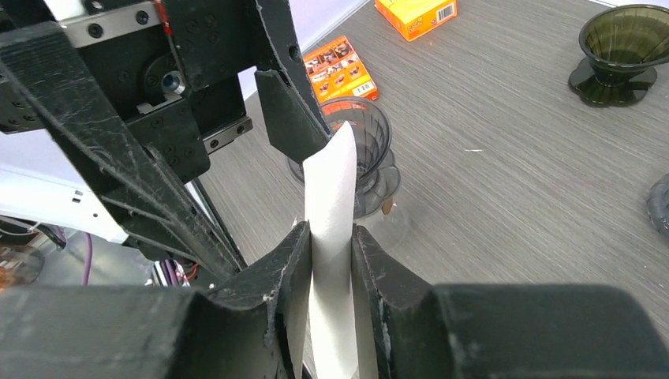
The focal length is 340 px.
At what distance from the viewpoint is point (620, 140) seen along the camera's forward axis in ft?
1.440

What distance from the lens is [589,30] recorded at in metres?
0.439

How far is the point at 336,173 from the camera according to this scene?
0.125 m

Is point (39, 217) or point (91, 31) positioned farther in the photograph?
point (39, 217)

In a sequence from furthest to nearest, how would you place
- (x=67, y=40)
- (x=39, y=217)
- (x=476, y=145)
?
(x=476, y=145), (x=39, y=217), (x=67, y=40)

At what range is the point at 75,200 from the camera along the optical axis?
41.2 cm

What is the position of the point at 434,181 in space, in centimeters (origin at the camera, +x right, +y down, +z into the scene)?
(14.3, -1.3, 50.0)

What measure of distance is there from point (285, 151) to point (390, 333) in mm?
173

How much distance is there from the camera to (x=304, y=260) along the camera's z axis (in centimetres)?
11.8

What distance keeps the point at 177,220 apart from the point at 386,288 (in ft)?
0.339

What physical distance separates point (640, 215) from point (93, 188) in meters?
0.525

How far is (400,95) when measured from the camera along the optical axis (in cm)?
59.4

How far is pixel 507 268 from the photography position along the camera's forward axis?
41.5 centimetres

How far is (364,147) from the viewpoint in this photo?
35.0 cm

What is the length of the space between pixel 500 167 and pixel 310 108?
38.3 cm

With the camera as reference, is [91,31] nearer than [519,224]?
Yes

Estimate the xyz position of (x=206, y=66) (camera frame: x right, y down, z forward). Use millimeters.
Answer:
(-66, -63, 173)

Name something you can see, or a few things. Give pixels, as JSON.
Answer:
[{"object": "clear glass dripper", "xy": [367, 138]}]
